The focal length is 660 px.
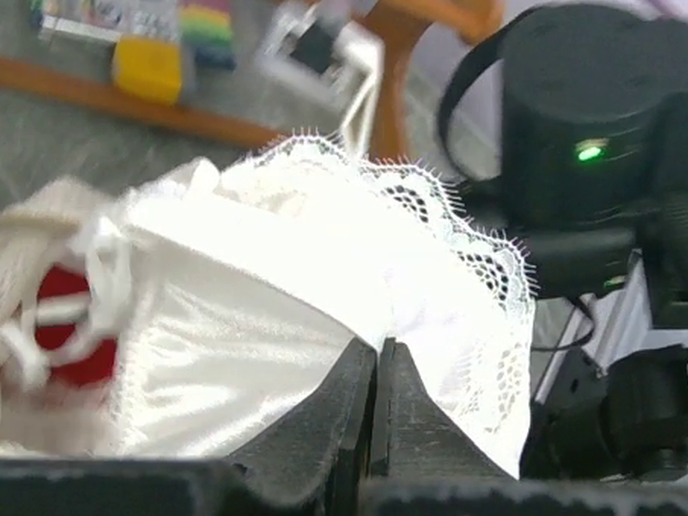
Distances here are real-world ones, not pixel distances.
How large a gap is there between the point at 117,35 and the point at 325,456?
0.461 m

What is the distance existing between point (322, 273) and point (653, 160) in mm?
126

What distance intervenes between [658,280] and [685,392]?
21.5cm

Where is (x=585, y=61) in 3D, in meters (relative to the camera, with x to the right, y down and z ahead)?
(0.076, -0.062, 0.201)

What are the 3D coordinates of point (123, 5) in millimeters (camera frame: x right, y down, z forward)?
(-156, -181, 491)

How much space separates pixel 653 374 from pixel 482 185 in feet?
0.846

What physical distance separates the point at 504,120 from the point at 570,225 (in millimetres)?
48

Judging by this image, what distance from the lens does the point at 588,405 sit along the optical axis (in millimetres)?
495

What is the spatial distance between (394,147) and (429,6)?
13.4 centimetres

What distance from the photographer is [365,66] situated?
241mm

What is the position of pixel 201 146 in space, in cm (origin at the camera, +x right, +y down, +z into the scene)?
(-10.5, -8.3, 50.7)

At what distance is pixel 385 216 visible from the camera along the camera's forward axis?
173 millimetres

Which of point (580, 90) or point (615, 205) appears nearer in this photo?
point (580, 90)

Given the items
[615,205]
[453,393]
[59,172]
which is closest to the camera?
[453,393]

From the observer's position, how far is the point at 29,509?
0.113 feet

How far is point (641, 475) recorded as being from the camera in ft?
1.455

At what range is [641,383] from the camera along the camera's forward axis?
1.447 feet

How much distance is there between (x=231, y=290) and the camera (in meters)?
0.169

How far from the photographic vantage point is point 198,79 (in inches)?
20.48

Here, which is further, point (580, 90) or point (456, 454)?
point (580, 90)

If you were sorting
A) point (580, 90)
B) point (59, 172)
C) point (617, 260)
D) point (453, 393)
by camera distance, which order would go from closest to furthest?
point (453, 393) → point (580, 90) → point (617, 260) → point (59, 172)

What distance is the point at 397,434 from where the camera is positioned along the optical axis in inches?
3.49

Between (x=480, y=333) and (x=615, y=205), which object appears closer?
(x=480, y=333)
